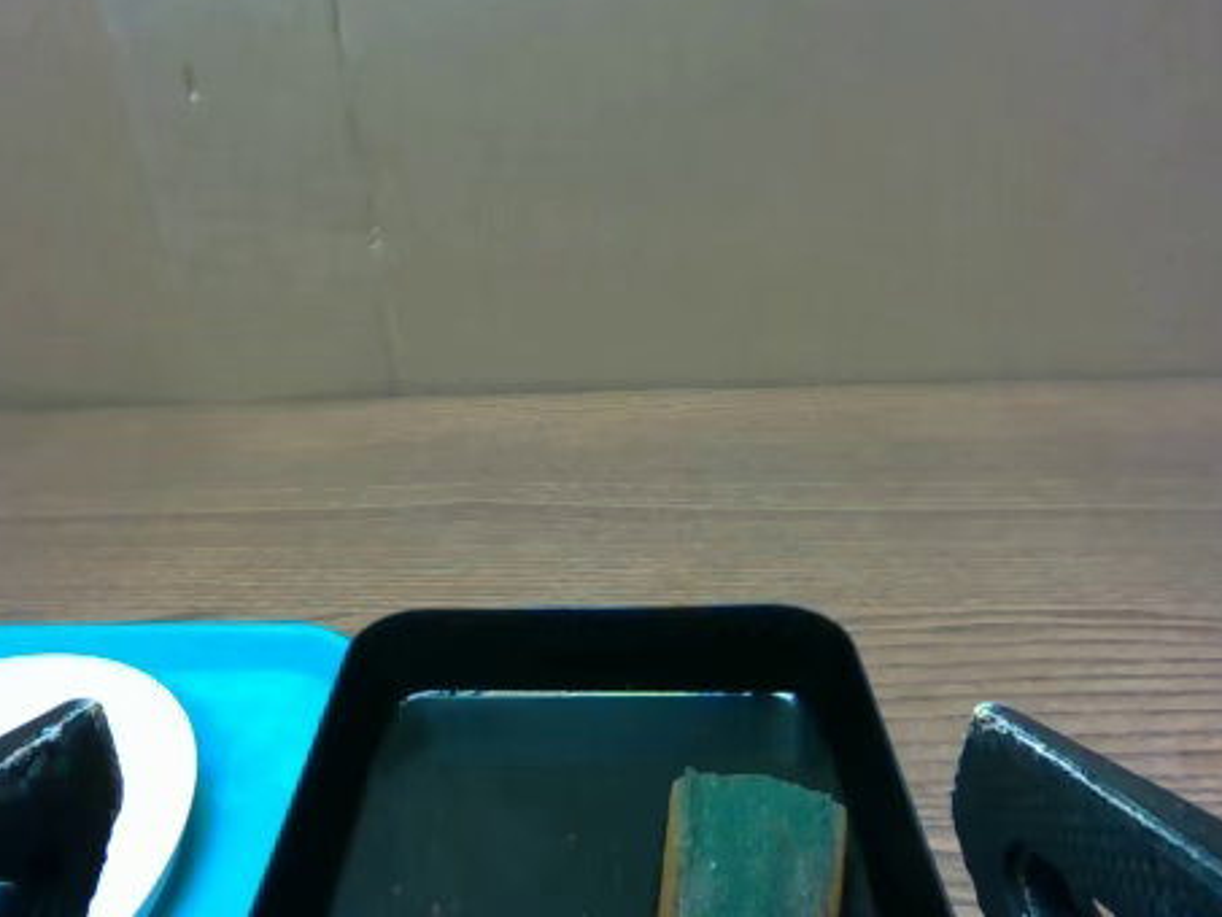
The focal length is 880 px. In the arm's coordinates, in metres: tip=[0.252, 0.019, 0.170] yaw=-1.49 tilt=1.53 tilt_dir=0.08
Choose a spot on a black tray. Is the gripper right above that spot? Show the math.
Black tray: pixel (519, 718)
Spot straight below the gripper: below the picture
Offset right in the picture ~ -0.019 m
Offset up in the picture ~ 0.189 m
Picture right, in the arm's axes = (cos(yaw), sin(yaw)) = (cos(-1.49), sin(-1.49)) = (0.081, -0.997)
Picture up, in the arm's axes = (-sin(yaw), cos(yaw)) = (0.997, 0.081)
Move = offset right * picture right + offset up * picture up = -0.019 * (0.081, -0.997) + 0.189 * (0.997, 0.081) = (0.187, 0.034) m
Goal = tip + move = (0.252, 0.019) + (0.187, 0.034) = (0.439, 0.053) m
Distance to move = sqrt(0.187**2 + 0.034**2) = 0.190 m
Lined up (within 0.02 m)? 0.190 >= 0.02, so no
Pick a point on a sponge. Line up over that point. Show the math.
Sponge: pixel (751, 826)
Spot straight below the gripper: below the picture
Offset right in the picture ~ 0.055 m
Offset up in the picture ~ 0.113 m
Picture right, in the arm's axes = (cos(yaw), sin(yaw)) = (cos(-1.49), sin(-1.49)) = (0.081, -0.997)
Picture up, in the arm's axes = (-sin(yaw), cos(yaw)) = (0.997, 0.081)
Move = offset right * picture right + offset up * picture up = 0.055 * (0.081, -0.997) + 0.113 * (0.997, 0.081) = (0.117, -0.046) m
Goal = tip + move = (0.252, 0.019) + (0.117, -0.046) = (0.369, -0.027) m
Distance to move = sqrt(0.117**2 + (-0.046)**2) = 0.126 m
Lined up before the move (within 0.02 m)? 0.126 >= 0.02, so no
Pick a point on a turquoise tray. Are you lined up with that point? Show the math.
Turquoise tray: pixel (249, 672)
Spot straight below the gripper: below the picture
Offset right in the picture ~ -0.137 m
Offset up in the picture ~ 0.224 m
Picture right, in the arm's axes = (cos(yaw), sin(yaw)) = (cos(-1.49), sin(-1.49)) = (0.081, -0.997)
Picture up, in the arm's axes = (-sin(yaw), cos(yaw)) = (0.997, 0.081)
Move = offset right * picture right + offset up * picture up = -0.137 * (0.081, -0.997) + 0.224 * (0.997, 0.081) = (0.212, 0.155) m
Goal = tip + move = (0.252, 0.019) + (0.212, 0.155) = (0.464, 0.174) m
Distance to move = sqrt(0.212**2 + 0.155**2) = 0.263 m
Lined up (within 0.02 m)? 0.263 >= 0.02, so no
